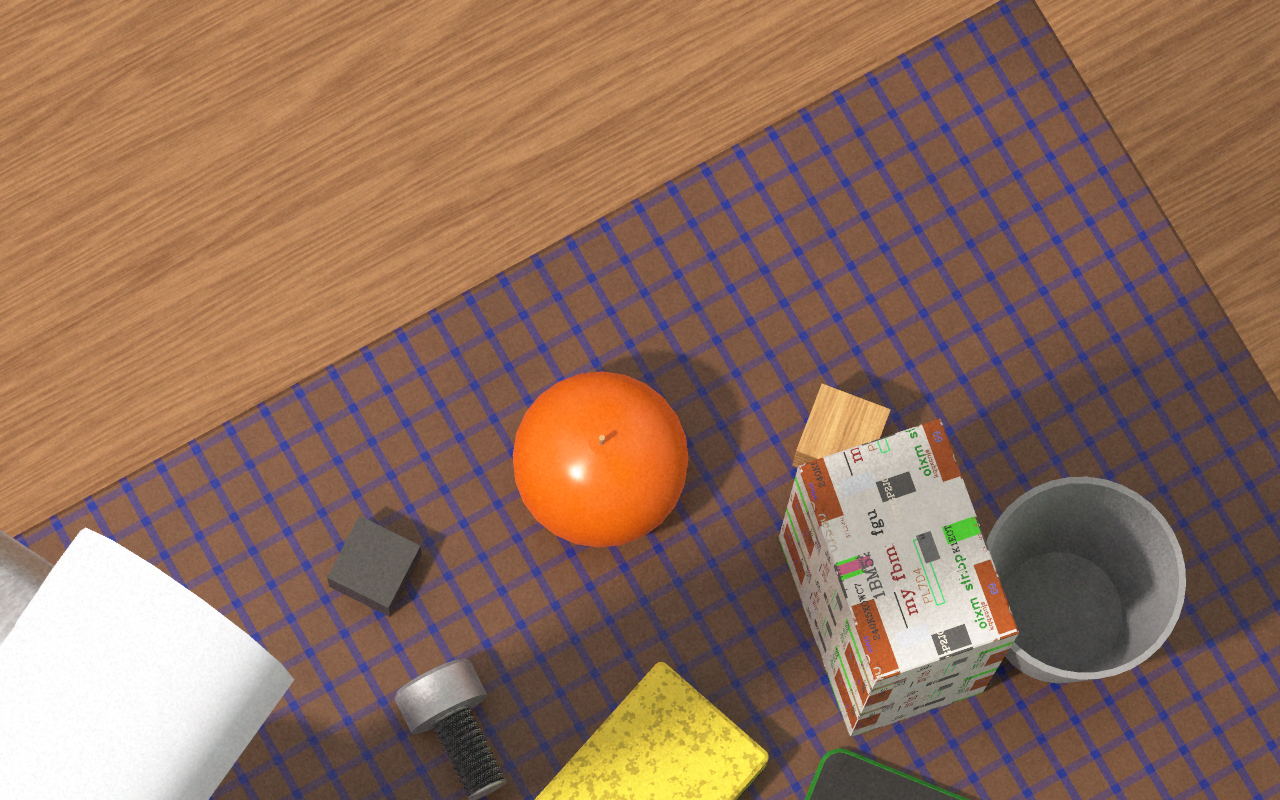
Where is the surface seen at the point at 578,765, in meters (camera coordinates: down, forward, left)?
(0.163, 2.029, 0.027)

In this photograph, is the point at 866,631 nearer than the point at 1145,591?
Yes

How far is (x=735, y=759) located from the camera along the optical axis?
79.98 inches

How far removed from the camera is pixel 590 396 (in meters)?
2.027

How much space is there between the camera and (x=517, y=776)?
2.057 metres

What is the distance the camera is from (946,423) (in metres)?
2.097

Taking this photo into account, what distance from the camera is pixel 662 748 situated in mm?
2032

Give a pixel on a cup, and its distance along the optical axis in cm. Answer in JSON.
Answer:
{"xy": [1086, 578], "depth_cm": 207.8}

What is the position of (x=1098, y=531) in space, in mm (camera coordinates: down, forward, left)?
(59, 2045, -206)

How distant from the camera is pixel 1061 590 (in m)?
2.077

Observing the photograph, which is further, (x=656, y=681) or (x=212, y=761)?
(x=656, y=681)

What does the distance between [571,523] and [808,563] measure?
0.109 meters

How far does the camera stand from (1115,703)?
2070 mm

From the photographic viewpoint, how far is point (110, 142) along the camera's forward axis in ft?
10.148

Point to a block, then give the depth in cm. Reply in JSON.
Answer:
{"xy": [374, 566], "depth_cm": 205.2}

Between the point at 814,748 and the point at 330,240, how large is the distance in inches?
42.99

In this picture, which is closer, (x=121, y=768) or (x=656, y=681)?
(x=121, y=768)

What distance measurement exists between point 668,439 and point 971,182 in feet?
0.678

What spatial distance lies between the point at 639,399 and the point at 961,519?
18.2 centimetres
